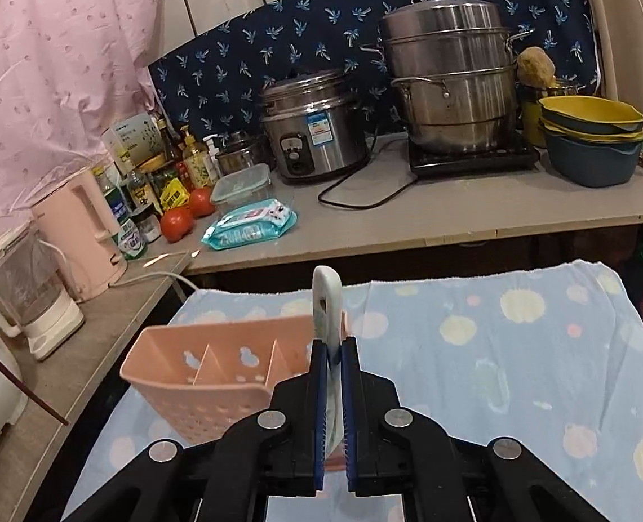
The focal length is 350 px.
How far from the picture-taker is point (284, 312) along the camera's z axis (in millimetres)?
492

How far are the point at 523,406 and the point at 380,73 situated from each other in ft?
3.14

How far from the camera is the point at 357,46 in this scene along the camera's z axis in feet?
2.88

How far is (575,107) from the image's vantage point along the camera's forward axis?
0.56 meters

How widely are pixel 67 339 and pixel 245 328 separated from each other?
1.640 ft

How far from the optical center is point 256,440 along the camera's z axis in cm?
6.6

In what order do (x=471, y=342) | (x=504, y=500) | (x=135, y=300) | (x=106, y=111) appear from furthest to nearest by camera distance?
(x=106, y=111) > (x=135, y=300) > (x=471, y=342) > (x=504, y=500)

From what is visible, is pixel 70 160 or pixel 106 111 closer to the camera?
pixel 70 160

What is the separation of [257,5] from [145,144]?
61.3 cm

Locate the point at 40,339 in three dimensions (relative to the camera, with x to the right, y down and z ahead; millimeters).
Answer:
(-534, 147, 491)

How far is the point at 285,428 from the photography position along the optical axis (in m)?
0.07

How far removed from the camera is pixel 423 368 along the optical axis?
0.35 m

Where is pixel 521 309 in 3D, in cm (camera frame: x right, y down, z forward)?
(24.6, 6.0, 37.9)

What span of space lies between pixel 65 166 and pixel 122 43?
0.46m

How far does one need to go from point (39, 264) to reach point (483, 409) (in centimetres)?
76.7

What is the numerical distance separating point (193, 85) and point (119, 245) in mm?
651

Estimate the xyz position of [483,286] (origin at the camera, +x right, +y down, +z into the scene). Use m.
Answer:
(0.217, 0.035, 0.432)

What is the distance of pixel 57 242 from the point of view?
1.835 ft

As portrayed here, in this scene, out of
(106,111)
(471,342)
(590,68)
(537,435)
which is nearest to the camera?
(537,435)

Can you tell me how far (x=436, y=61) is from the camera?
56.1 cm

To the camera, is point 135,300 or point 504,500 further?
point 135,300

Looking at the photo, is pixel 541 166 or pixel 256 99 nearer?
pixel 541 166

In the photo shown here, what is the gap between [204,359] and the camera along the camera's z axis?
0.28m
